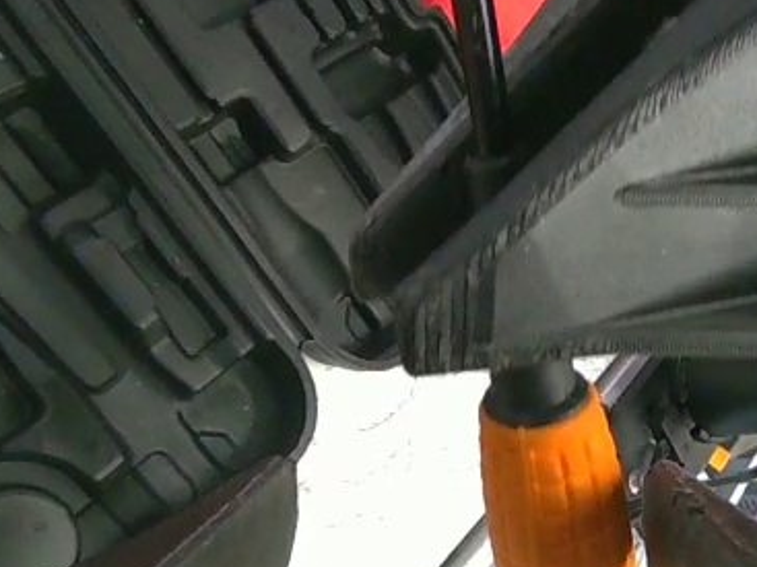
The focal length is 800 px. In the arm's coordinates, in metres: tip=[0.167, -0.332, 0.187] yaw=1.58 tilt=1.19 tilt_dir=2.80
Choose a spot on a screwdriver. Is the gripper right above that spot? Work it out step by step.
Screwdriver: pixel (551, 471)
Spot straight below the gripper: (464, 473)
Offset right in the image ~ -0.006 m (measured in the arm's xy plane; from this camera angle, the point appears right of the landing spot)
Offset up in the image ~ -0.001 m
Image right, in the arm's axes = (cos(yaw), sin(yaw)) = (cos(1.58), sin(1.58)) = (-0.009, 1.000)
Image up, in the arm's axes = (-sin(yaw), cos(yaw)) = (-1.000, -0.009)
Move = offset right * image right + offset up * image up = -0.006 * (-0.009, 1.000) + (-0.001) * (-1.000, -0.009) = (0.001, -0.006) m
New position = tip + move = (0.167, -0.332) + (0.001, -0.006) = (0.168, -0.338) m
Length of the move = sqrt(0.001**2 + (-0.006)**2) = 0.006 m
Lined up (within 0.02 m)? 0.006 < 0.02, so yes
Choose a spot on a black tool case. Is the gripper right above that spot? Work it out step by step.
Black tool case: pixel (124, 95)
Spot straight below the gripper: (464, 473)
Offset right in the image ~ -0.028 m
Offset up in the image ~ 0.129 m
Image right, in the arm's axes = (cos(yaw), sin(yaw)) = (cos(1.58), sin(1.58)) = (-0.009, 1.000)
Image up, in the arm's axes = (-sin(yaw), cos(yaw)) = (-1.000, -0.009)
Move = offset right * image right + offset up * image up = -0.028 * (-0.009, 1.000) + 0.129 * (-1.000, -0.009) = (-0.129, -0.029) m
New position = tip + move = (0.167, -0.332) + (-0.129, -0.029) = (0.038, -0.361) m
Length of the move = sqrt((-0.129)**2 + (-0.029)**2) = 0.132 m
Lined up (within 0.02 m)? 0.132 >= 0.02, so no
